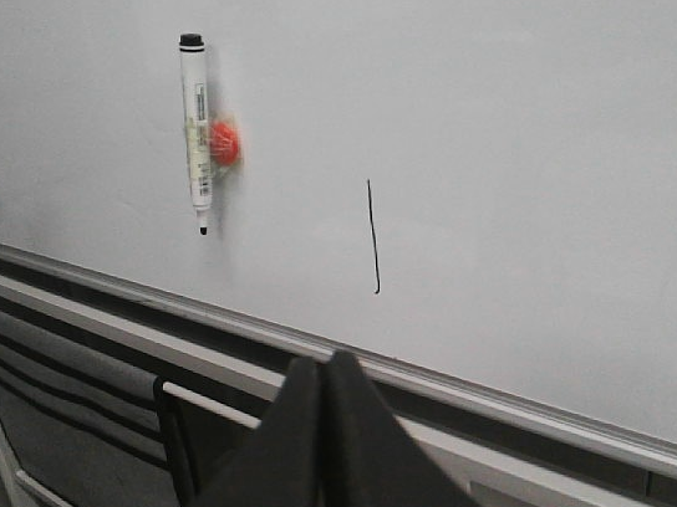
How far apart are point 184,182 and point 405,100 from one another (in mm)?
200

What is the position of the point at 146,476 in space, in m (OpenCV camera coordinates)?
(-0.211, 0.244, 0.676)

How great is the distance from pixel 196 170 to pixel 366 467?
1.154 feet

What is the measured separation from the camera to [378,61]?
325mm

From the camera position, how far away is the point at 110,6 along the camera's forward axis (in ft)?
1.405

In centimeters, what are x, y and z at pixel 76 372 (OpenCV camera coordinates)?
(-28.9, 13.1, 67.5)

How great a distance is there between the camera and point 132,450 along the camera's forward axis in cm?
66.8

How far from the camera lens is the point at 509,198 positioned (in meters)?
0.314

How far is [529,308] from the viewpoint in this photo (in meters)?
0.332

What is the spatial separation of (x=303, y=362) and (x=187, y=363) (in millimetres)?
459

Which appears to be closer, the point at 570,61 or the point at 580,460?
the point at 570,61

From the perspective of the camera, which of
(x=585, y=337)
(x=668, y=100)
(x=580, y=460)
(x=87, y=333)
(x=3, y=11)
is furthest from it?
(x=87, y=333)

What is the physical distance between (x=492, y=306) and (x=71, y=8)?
0.373 metres

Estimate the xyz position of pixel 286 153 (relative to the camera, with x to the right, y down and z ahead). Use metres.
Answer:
(-0.033, -0.064, 0.386)

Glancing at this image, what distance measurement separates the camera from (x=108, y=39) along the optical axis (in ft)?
1.447

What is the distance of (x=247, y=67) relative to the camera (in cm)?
37.9

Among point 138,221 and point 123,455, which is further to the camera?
point 123,455

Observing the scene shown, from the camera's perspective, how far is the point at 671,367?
0.303 m

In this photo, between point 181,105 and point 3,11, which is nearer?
point 181,105

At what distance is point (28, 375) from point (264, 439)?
77.7 cm

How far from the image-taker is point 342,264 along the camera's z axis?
39.5 cm

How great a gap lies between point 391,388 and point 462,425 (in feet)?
0.168

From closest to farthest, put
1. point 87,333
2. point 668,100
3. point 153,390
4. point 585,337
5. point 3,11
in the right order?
point 668,100
point 585,337
point 3,11
point 153,390
point 87,333
